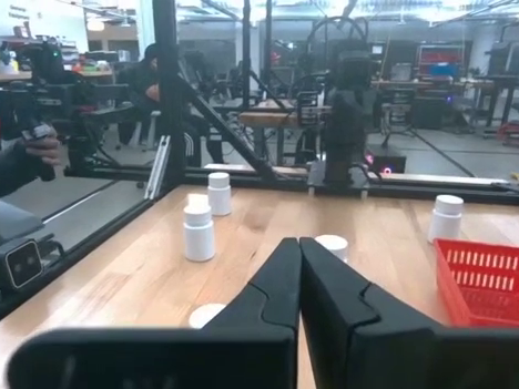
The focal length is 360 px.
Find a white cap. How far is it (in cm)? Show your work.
Location: (448, 203)
Opposite edges: (435, 205), (462, 205)
Span in the image = 462 − 435 = 27 px
Real span ≈ 3.7 cm
Distance = focal length × real span / span in the image = 360 × 3.7 / 27 = 49.3 cm
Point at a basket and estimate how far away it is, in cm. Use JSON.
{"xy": [502, 287], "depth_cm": 41.3}
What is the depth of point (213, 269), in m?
0.466
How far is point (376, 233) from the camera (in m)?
0.579
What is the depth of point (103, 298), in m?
0.403
